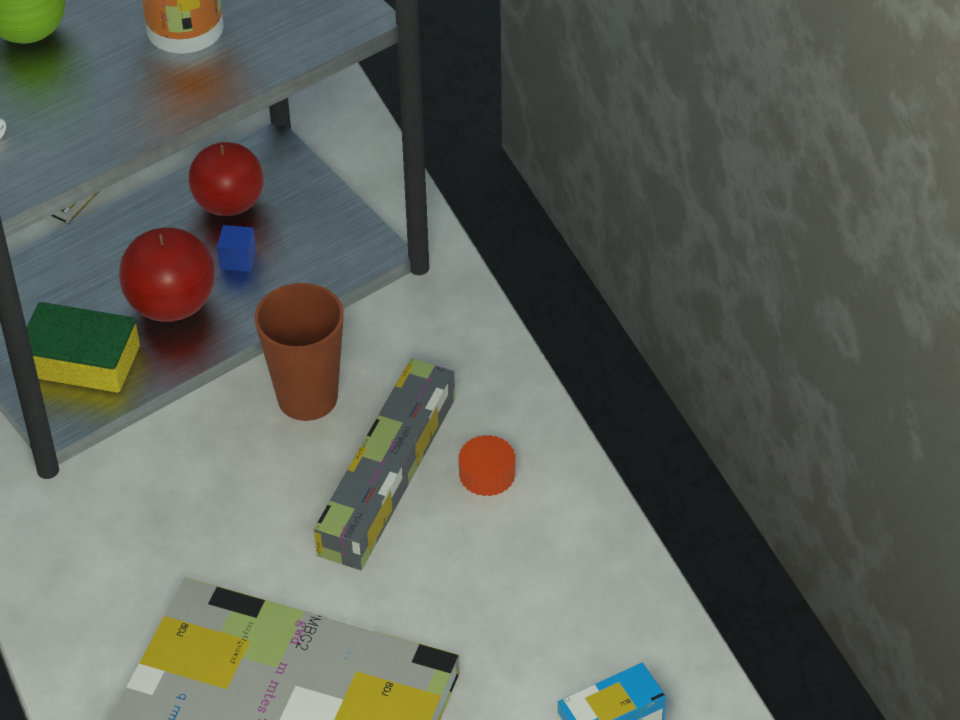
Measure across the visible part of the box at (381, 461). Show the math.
Real size ≈ 5.0 cm
Edge pixels: (359, 449), (411, 477)
Size in pixels = √((411 - 359)² + (477 - 449)²) = 59 px
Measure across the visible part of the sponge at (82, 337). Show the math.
Real size ≈ 6.6 cm
Edge pixels: (74, 384), (87, 310)
Size in pixels = √((87 - 74)² + (384 - 310)²) = 75 px
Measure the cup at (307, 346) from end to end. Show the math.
Real size ≈ 11.8 cm
Edge pixels: (290, 284), (326, 413)
Size in pixels = √((326 - 290)² + (413 - 284)²) = 134 px
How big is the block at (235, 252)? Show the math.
Real size ≈ 3.9 cm
Edge pixels: (234, 269), (238, 226)
Size in pixels = √((238 - 234)² + (269 - 226)²) = 43 px
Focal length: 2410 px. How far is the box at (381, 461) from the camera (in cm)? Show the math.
Distance from the camera = focal length · real size / size in pixels = 2410 · 5.0 / 59 = 204.2 cm
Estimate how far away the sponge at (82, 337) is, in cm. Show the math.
Distance from the camera = focal length · real size / size in pixels = 2410 · 6.6 / 75 = 212.1 cm
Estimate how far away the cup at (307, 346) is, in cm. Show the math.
Distance from the camera = focal length · real size / size in pixels = 2410 · 11.8 / 134 = 212.2 cm
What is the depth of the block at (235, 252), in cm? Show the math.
Distance from the camera = focal length · real size / size in pixels = 2410 · 3.9 / 43 = 218.6 cm
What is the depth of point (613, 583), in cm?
195.8
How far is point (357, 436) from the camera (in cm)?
206.3
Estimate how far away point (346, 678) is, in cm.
187.0
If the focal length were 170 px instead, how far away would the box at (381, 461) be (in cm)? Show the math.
Distance from the camera = focal length · real size / size in pixels = 170 · 5.0 / 59 = 14.4 cm
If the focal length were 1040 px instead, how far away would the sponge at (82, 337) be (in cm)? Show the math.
Distance from the camera = focal length · real size / size in pixels = 1040 · 6.6 / 75 = 91.5 cm
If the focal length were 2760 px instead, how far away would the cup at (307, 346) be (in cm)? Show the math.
Distance from the camera = focal length · real size / size in pixels = 2760 · 11.8 / 134 = 243.0 cm
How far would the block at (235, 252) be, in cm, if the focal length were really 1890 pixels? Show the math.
Distance from the camera = focal length · real size / size in pixels = 1890 · 3.9 / 43 = 171.4 cm
